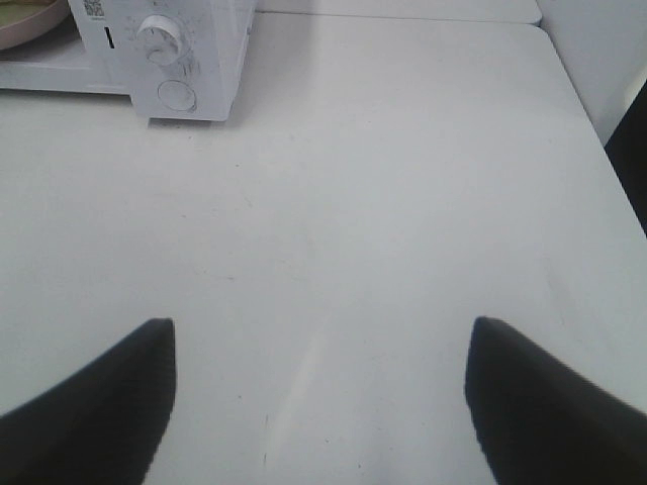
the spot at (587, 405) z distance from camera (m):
0.081
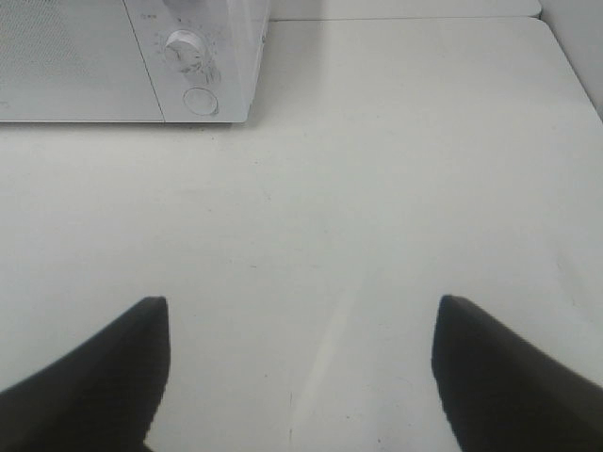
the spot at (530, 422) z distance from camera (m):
0.077
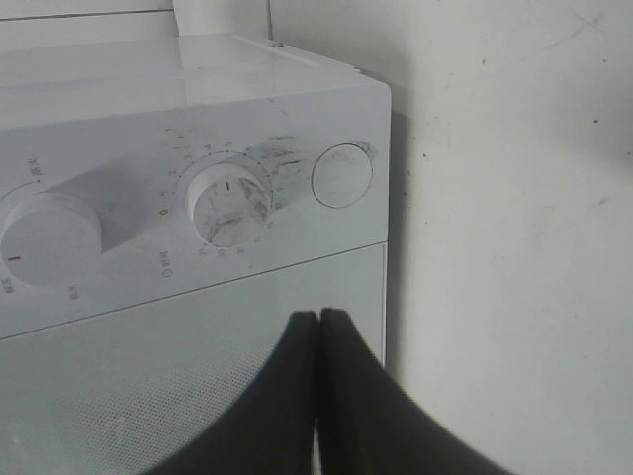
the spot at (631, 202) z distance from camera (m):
0.160
